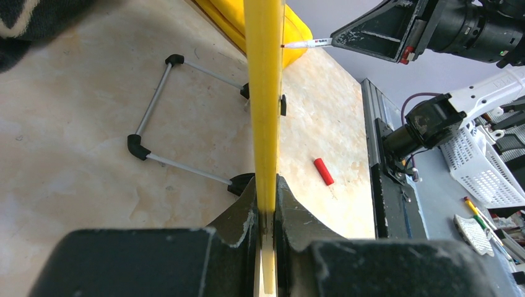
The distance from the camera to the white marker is 33.2 centimetres.
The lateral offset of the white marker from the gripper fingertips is 7.0 centimetres right.
